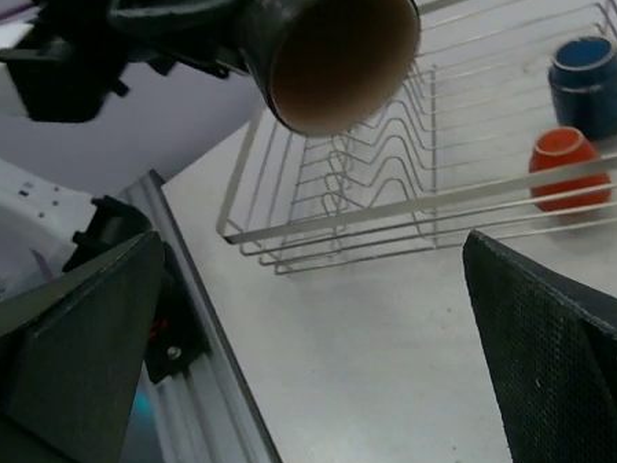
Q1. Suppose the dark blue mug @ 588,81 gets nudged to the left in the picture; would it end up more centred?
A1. Yes

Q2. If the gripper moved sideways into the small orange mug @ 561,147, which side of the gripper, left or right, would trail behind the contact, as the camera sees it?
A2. Left

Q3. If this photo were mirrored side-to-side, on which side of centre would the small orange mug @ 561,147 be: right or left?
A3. Left

